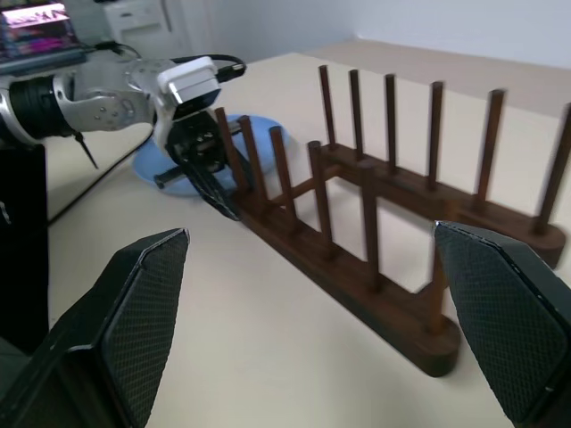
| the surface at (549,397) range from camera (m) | 0.06 |
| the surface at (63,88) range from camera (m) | 0.34 |
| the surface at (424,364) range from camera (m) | 0.19 |
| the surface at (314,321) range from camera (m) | 0.23 |
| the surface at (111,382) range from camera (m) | 0.06 |
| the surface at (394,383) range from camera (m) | 0.19 |
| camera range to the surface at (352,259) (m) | 0.26 |
